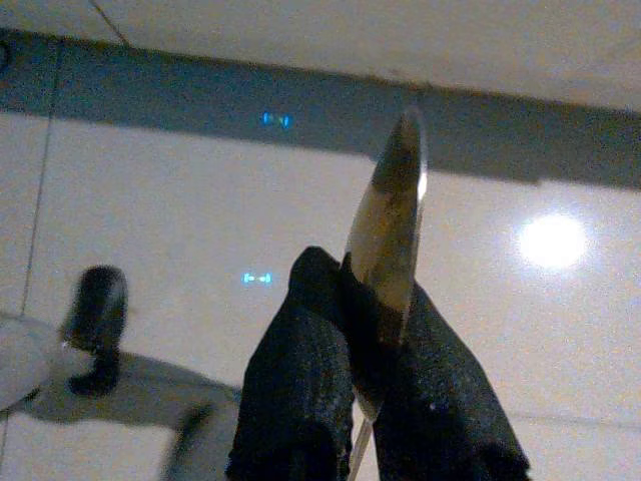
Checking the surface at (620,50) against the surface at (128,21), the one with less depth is the surface at (620,50).
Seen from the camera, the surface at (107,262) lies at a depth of 58.6 centimeters.
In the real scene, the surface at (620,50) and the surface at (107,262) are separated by 68.7 centimeters, point to point.
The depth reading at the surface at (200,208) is 59.7 centimeters.
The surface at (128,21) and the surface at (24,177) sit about 28.5 centimeters from each other.
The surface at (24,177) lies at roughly 59.8 centimeters from the camera.
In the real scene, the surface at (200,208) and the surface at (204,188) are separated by 3.1 centimeters, point to point.
